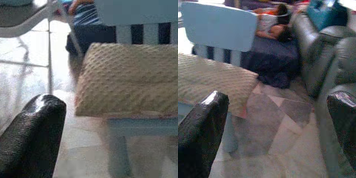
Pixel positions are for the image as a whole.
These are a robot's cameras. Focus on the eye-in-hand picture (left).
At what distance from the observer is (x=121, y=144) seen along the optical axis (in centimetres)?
73.9

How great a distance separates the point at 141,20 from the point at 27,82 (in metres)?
0.819

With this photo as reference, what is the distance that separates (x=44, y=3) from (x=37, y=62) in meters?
0.445

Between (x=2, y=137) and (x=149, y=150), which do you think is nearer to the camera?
(x=2, y=137)

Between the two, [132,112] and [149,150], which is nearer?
[132,112]

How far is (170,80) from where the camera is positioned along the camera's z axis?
0.586 m

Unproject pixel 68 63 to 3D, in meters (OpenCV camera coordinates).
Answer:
(-0.114, -0.147, 1.405)

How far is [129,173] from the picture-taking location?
2.744 ft

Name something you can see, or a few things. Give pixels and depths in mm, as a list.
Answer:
- pillow [153, 78]: 603 mm

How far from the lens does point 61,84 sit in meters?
1.277

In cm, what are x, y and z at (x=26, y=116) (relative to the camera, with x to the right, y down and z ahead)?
(-2.1, 0.9, 8.2)

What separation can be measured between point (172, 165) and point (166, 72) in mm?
410

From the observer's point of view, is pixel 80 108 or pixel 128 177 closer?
pixel 80 108

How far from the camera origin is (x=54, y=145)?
92 mm

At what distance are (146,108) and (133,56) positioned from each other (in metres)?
0.175

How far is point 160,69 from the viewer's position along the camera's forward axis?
2.020 ft

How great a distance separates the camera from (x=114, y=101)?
59.6 cm

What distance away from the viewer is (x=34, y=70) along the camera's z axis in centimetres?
141.6
